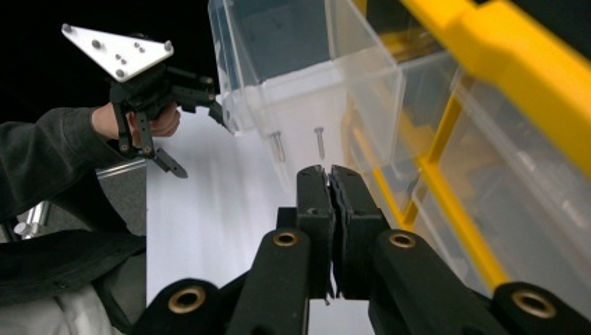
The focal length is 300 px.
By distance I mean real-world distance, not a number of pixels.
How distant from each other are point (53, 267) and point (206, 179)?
0.27 m

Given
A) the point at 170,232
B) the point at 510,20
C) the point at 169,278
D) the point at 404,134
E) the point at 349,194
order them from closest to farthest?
the point at 349,194, the point at 510,20, the point at 404,134, the point at 169,278, the point at 170,232

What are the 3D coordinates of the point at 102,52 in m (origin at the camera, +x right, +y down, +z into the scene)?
(-0.187, -0.111, 0.291)

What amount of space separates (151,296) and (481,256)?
378 millimetres

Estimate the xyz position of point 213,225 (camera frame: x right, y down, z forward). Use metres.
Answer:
(-0.115, 0.081, 0.426)

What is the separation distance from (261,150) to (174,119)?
5.51 inches

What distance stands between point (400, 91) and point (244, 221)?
33.0 cm

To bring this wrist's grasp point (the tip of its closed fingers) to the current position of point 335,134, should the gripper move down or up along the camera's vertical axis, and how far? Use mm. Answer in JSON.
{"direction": "up", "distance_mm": 25}

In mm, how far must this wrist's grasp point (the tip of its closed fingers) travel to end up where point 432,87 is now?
78

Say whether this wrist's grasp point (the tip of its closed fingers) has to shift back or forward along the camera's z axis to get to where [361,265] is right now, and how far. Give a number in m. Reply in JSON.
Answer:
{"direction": "back", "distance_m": 0.036}

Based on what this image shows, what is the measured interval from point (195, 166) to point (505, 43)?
1.469 feet

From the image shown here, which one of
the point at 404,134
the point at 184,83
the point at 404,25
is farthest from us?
the point at 184,83

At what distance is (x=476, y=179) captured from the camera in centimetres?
15.5

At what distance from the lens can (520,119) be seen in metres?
0.12

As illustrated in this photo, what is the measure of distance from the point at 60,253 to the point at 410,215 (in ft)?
1.81

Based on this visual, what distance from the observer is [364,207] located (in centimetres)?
7.7

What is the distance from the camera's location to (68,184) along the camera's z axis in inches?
16.98

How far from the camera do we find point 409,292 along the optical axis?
2.11 inches

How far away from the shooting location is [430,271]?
0.06m

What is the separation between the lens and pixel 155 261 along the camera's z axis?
40.6 cm

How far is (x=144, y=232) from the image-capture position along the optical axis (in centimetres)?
111.2

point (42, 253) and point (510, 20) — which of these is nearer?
point (510, 20)

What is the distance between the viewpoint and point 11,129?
40.3 cm

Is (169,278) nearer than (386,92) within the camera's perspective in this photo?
No

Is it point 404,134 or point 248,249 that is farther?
point 248,249

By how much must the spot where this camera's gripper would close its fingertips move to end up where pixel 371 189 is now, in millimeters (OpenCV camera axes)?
(70, 16, 204)

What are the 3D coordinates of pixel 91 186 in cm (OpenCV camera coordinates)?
(-35.6, 3.3, 52.5)
